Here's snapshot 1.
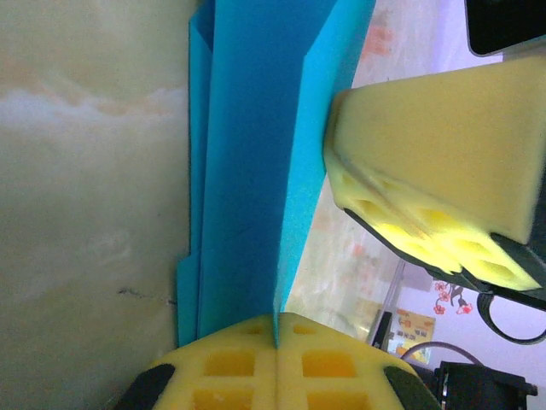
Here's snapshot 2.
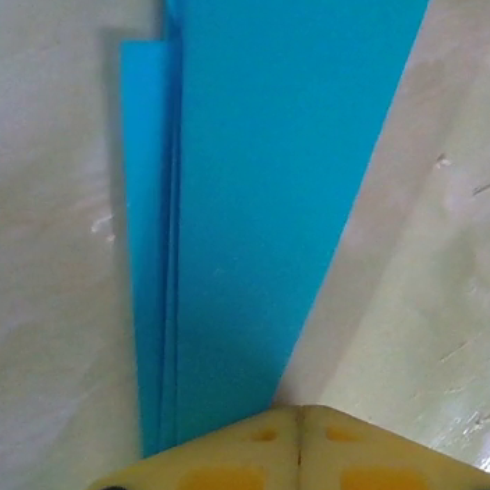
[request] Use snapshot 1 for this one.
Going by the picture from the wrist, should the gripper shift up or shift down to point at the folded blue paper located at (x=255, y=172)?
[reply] Up
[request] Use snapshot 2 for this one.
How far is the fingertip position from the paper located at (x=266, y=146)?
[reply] ~4.7 cm
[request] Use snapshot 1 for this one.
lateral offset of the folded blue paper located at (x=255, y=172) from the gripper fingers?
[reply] Left: 0.4 cm
